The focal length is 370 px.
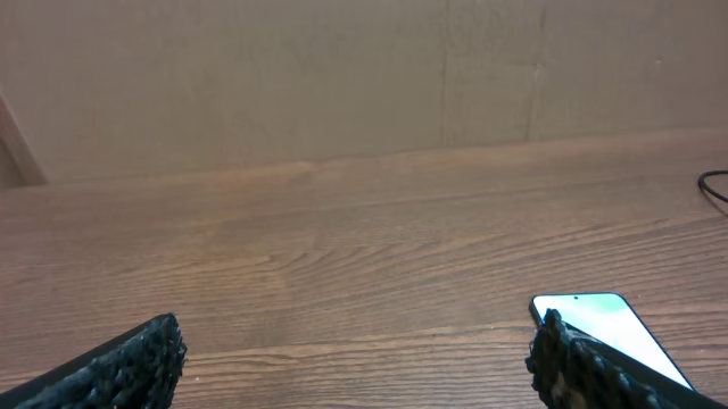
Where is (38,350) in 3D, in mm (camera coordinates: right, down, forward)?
(-277, 123, 311)

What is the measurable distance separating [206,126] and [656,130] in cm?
73.7

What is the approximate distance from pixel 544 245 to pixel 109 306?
1.423ft

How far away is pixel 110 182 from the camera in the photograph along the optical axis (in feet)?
1.982

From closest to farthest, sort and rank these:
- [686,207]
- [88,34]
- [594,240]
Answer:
1. [594,240]
2. [686,207]
3. [88,34]

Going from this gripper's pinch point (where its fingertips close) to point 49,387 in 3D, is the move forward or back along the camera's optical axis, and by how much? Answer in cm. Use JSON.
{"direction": "back", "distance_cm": 3.6}

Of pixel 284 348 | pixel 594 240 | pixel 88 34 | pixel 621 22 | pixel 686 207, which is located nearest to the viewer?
pixel 284 348

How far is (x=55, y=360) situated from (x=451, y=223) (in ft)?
1.282

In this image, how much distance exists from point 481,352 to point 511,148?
0.410 meters

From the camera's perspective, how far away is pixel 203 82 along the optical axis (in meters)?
0.537

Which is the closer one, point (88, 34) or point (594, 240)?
point (594, 240)

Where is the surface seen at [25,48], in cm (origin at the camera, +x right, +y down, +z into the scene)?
(-46.3, -21.6, 50.1)

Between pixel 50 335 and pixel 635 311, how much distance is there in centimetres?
50.0

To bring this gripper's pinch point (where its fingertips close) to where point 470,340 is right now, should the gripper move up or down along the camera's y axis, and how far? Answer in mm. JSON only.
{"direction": "down", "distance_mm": 71}

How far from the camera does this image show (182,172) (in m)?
0.604

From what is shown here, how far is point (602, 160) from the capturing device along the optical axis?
0.538 m

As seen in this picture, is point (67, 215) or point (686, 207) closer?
point (686, 207)

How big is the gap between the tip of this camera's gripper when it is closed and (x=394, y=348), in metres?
0.207

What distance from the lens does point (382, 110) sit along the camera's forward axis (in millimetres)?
573

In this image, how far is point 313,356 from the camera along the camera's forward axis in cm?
28.5

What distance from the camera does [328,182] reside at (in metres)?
0.542

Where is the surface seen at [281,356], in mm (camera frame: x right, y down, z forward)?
(-65, 117, 287)

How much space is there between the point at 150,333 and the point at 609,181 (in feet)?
1.809

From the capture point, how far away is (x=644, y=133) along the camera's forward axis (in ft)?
2.009

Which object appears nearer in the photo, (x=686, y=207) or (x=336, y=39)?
(x=686, y=207)

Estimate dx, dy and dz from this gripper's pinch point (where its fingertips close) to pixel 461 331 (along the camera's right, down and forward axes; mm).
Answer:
(78, 67, 200)

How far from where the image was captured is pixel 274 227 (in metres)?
0.449
